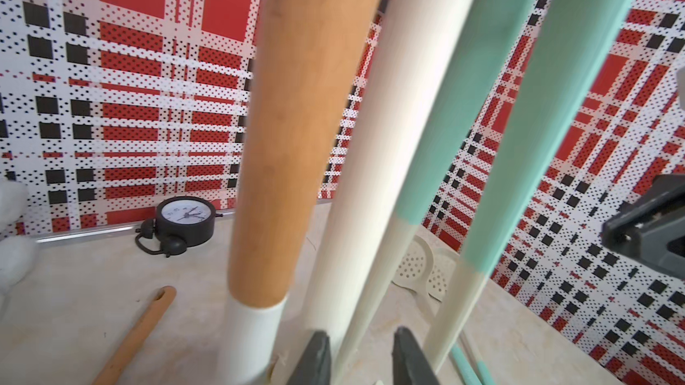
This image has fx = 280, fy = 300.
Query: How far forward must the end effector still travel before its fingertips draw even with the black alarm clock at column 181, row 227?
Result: 30.2 cm.
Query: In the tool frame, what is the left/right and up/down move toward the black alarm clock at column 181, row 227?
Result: Left by 28.2 cm and down by 16.5 cm.
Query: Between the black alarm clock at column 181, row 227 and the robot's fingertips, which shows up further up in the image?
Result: The black alarm clock at column 181, row 227.
